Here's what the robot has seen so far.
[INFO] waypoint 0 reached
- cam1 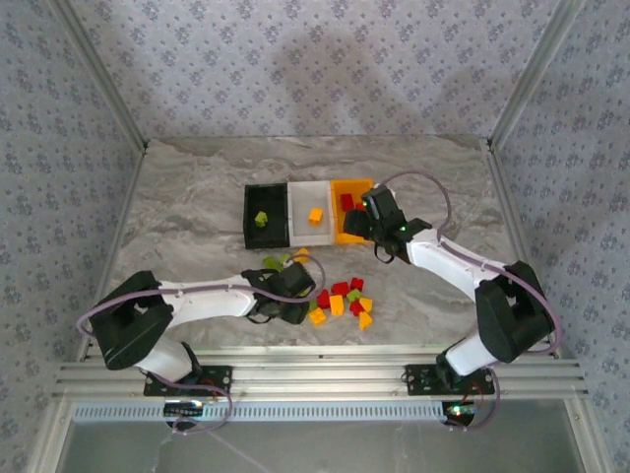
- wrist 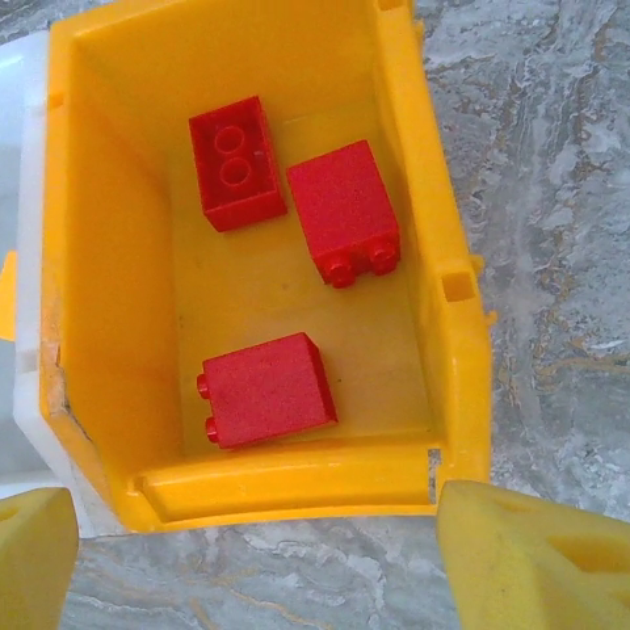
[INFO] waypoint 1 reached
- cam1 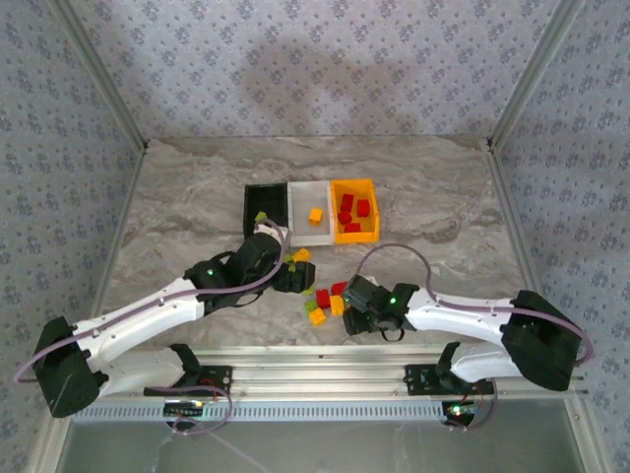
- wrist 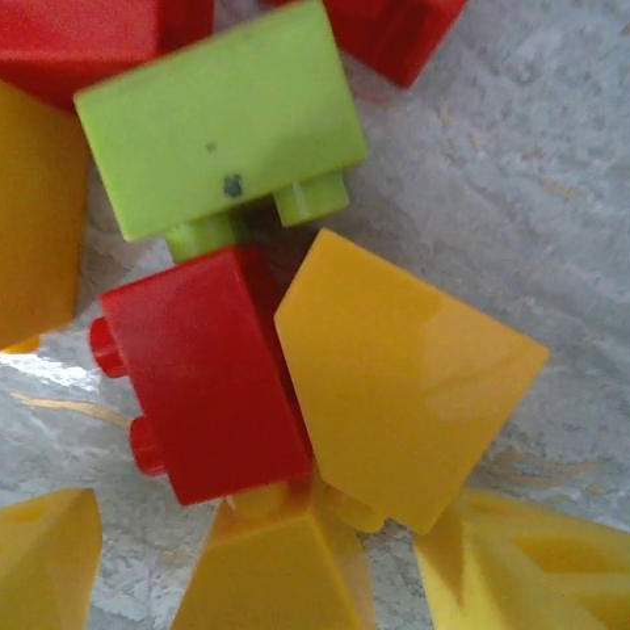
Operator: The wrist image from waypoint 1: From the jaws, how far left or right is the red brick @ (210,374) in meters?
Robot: 0.006 m to the left.
